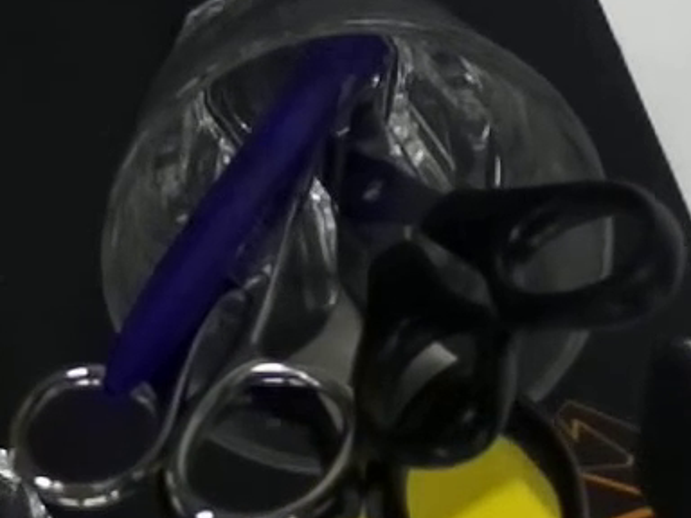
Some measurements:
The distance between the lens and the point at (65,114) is 12.0 in.
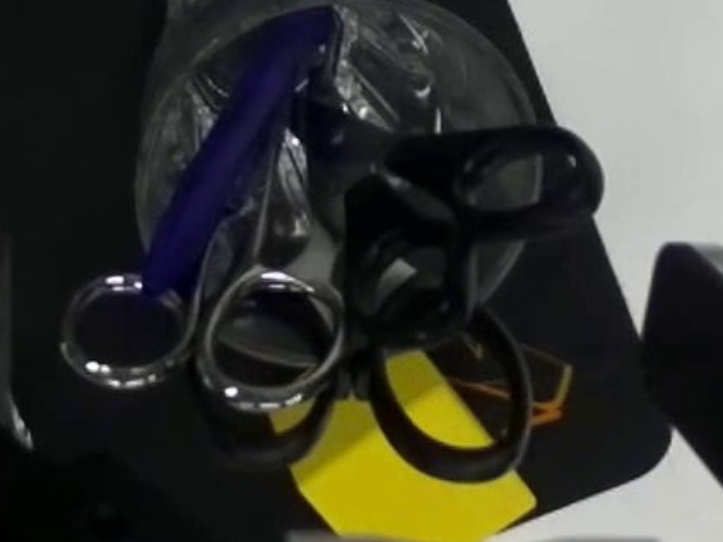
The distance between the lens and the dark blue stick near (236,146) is 9.4 in.
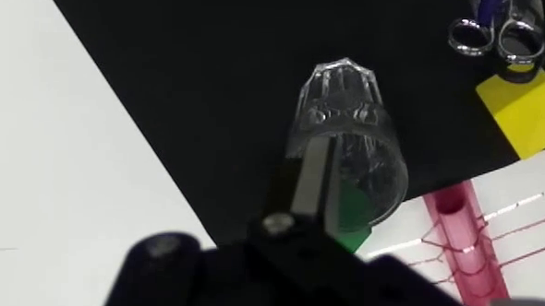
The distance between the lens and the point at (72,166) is 21.5 in.
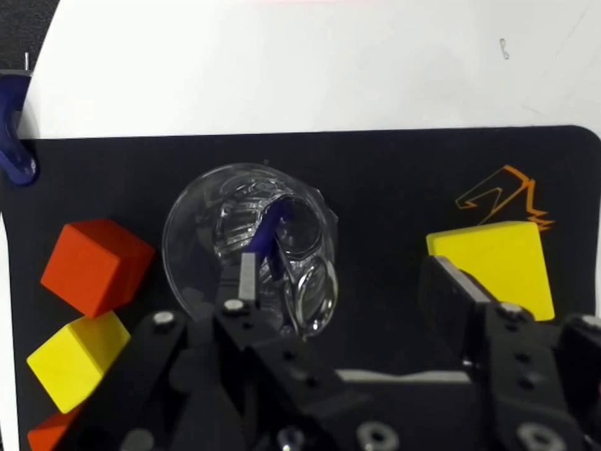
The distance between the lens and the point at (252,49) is 11.6 in.
